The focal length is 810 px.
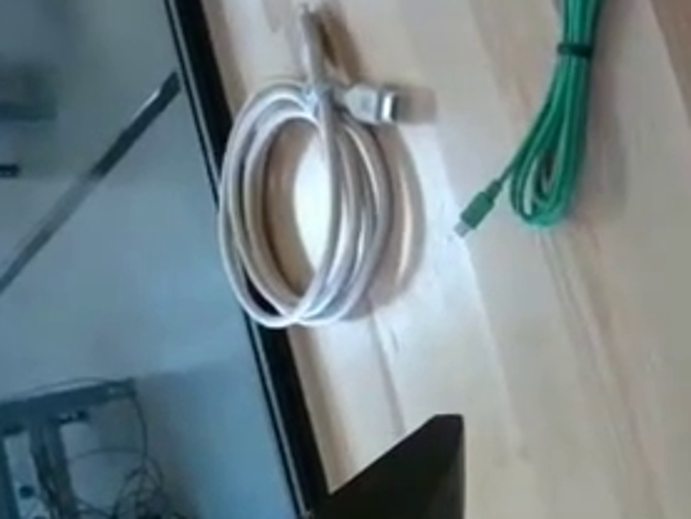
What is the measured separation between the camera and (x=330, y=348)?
0.512 metres

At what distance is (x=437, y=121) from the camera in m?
0.411

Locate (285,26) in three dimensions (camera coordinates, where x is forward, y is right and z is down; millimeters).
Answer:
(517, -33, -140)

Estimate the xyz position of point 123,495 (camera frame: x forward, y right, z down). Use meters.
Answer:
(3.236, -0.828, 0.906)

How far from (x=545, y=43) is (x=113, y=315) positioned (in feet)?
9.942

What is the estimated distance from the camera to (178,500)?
290.4 centimetres

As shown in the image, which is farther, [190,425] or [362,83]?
[190,425]

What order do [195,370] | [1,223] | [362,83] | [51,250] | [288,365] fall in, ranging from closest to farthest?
[362,83], [288,365], [195,370], [51,250], [1,223]

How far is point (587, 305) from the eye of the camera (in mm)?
339

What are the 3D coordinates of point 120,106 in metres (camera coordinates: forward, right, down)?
(3.009, -0.738, -0.513)

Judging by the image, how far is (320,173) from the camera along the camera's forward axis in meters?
0.499

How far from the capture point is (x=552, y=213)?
1.107 ft

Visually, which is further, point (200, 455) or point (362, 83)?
point (200, 455)

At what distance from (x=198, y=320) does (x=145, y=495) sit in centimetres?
85.2

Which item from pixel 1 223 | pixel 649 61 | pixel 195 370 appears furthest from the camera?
pixel 1 223

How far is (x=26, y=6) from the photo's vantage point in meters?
3.588

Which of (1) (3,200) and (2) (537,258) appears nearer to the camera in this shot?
(2) (537,258)

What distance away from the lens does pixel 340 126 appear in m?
0.457

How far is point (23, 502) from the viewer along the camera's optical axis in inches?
128.40

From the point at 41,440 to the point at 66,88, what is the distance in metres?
1.333

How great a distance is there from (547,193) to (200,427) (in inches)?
98.60

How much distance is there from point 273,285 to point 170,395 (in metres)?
2.466

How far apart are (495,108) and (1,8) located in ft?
12.523
